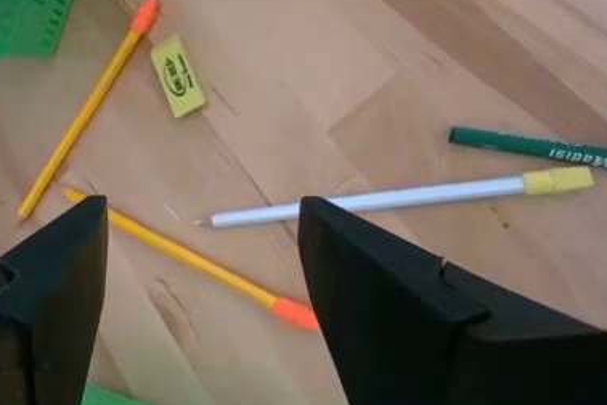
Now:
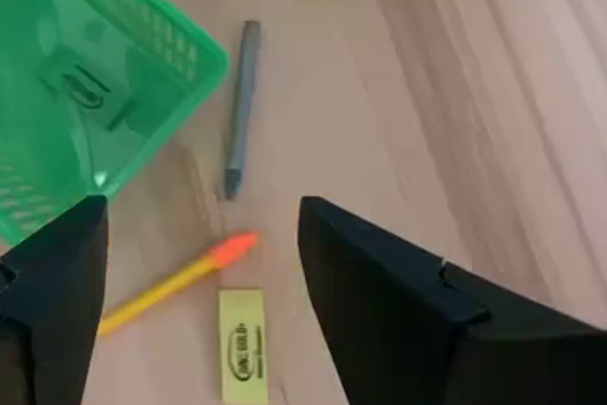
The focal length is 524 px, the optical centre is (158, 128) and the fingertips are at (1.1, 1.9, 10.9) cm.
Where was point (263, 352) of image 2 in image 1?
[189, 70]
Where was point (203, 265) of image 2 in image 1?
[131, 39]
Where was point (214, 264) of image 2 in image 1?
[138, 32]
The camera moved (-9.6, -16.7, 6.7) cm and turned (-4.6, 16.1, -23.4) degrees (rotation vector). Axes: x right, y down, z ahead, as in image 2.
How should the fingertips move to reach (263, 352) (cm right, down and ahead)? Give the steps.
Match in image 1: (189, 70)
Lens distortion: small
With the camera's turn undone = (189, 70) rotated by (4.6, -16.1, 23.4) degrees = (74, 14)
Disparity in y = 14 − 352 = -338 px
Pixels from centre = 14 − 128 = -114 px
Depth = (focal length × move down − pixels from centre × move ahead) ÷ disparity = (524 × (-16.7) − (-114) × 6.7) ÷ (-338) = (-8750.8 − (-763.8)) ÷ (-338) = -7987 ÷ (-338) = 23.6 cm
Right of the camera = (x − centre x) × depth ÷ focal length = (263 − 158) × 23.6 ÷ 524 = 4.7 cm
Down from the camera = (y − centre y) × depth ÷ focal length = (352 − 128) × 23.6 ÷ 524 = 10.1 cm
Offset = (right, down, depth) − fingertips = (4.7, 10.1, 23.6) − (1.1, 1.9, 10.9) = (3.6, 8.2, 12.7) cm
If I closed now, would that point be between the fingertips? no
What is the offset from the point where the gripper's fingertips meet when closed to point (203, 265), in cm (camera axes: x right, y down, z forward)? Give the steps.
Match in image 1: (131, 39)
Lens distortion: small
With the camera's turn undone = (131, 39) rotated by (4.6, -16.1, 23.4) degrees = (30, -44)
Disparity in y = -44 − 265 = -309 px
Pixels from centre = -44 − 128 = -172 px
Depth = (focal length × move down − pixels from centre × move ahead) ÷ disparity = (524 × (-16.7) − (-172) × 6.7) ÷ (-309) = (-8750.8 − (-1152.4)) ÷ (-309) = -7598.4 ÷ (-309) = 24.6 cm
Right of the camera = (x − centre x) × depth ÷ focal length = (203 − 158) × 24.6 ÷ 524 = 2.1 cm
Down from the camera = (y − centre y) × depth ÷ focal length = (265 − 128) × 24.6 ÷ 524 = 6.4 cm
Offset = (right, down, depth) − fingertips = (2.1, 6.4, 24.6) − (1.1, 1.9, 10.9) = (1.0, 4.5, 13.7) cm
If I closed now, would that point be between the fingertips? no
